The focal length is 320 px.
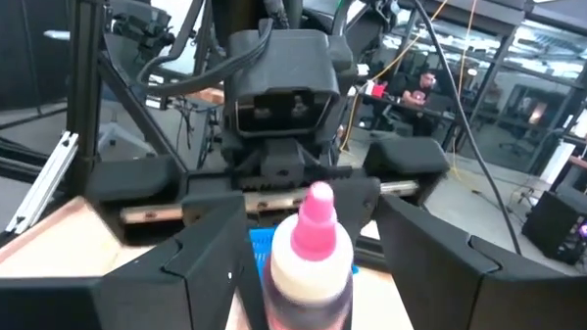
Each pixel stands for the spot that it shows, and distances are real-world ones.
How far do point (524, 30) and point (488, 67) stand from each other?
66.2 cm

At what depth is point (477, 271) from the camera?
0.199 ft

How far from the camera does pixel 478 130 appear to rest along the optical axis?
483.0 centimetres

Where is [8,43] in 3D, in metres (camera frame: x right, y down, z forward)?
(-2.287, -0.974, 2.470)

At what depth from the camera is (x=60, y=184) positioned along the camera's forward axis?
492 mm

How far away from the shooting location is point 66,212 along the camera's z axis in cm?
46.4

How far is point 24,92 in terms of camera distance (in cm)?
268.5

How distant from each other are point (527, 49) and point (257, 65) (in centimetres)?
565.1

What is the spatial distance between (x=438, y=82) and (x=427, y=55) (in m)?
0.36

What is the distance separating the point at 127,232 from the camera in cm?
16.9

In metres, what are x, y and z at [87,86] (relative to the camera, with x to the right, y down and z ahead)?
(-0.294, -0.112, 0.445)

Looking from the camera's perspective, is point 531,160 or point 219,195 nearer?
point 219,195

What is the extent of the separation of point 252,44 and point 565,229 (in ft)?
11.37

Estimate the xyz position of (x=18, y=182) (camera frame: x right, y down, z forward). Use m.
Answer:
(-0.440, 0.028, 0.497)

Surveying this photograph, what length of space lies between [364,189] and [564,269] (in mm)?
3433

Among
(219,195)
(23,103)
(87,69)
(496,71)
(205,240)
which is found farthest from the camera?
(496,71)

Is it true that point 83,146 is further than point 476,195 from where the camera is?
No

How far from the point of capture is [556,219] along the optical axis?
9.094ft

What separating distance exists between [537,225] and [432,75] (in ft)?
6.58

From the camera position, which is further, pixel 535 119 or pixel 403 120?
pixel 535 119

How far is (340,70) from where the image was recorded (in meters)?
0.14

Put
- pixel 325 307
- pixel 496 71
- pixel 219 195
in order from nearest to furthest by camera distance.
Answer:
pixel 325 307
pixel 219 195
pixel 496 71

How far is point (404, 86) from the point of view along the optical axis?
156.73 inches
